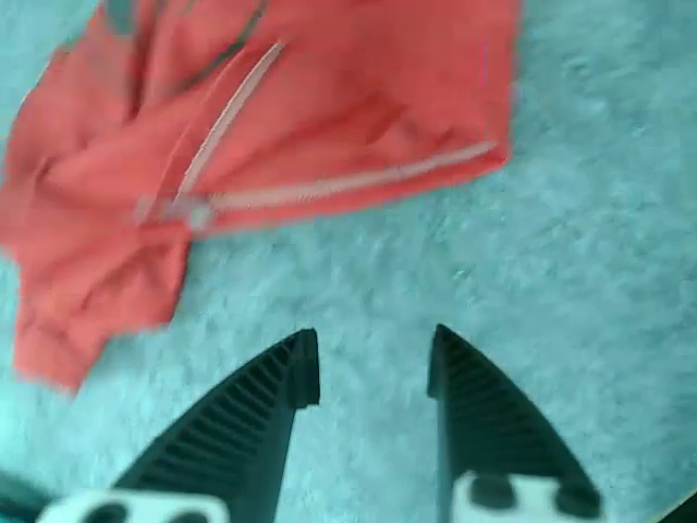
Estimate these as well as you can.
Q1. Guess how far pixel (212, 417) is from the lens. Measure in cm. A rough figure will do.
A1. 10 centimeters

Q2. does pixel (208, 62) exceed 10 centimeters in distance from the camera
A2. Yes

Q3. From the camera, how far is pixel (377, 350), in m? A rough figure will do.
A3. 0.25 meters

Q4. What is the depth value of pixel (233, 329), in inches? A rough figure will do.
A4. 10 inches

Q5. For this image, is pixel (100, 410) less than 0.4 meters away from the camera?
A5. Yes

